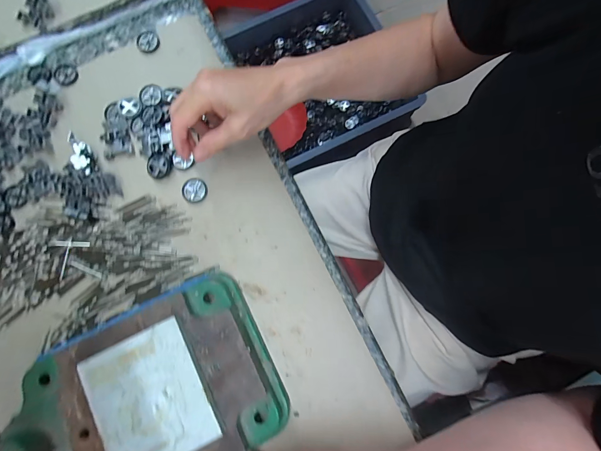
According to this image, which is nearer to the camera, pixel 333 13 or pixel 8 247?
pixel 8 247

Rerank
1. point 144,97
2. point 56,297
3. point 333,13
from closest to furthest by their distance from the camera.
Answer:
point 56,297 → point 144,97 → point 333,13

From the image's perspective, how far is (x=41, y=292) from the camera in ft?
1.09

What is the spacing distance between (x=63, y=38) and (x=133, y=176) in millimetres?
204

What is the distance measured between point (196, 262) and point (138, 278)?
0.06 metres

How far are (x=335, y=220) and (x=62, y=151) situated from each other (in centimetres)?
38.7

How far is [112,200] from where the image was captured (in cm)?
35.2

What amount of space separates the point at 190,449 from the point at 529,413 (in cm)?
29.8

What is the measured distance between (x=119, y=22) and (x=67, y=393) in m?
0.42

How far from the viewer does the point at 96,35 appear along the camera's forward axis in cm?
39.0

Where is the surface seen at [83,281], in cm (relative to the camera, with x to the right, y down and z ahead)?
(-23.3, 6.0, 33.3)

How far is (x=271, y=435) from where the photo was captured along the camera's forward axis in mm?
290

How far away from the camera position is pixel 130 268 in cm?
33.6

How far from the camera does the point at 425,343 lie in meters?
0.45

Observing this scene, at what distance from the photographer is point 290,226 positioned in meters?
0.34

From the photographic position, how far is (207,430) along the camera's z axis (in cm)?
25.8

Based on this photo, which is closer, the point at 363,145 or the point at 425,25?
the point at 425,25

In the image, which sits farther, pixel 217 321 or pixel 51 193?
pixel 51 193

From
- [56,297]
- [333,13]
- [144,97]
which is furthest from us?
[333,13]

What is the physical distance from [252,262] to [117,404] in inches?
6.66

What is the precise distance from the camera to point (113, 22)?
391mm

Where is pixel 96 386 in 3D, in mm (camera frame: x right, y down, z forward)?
(-175, 138, 267)

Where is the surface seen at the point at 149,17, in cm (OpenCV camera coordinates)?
(-19.4, -26.7, 40.0)
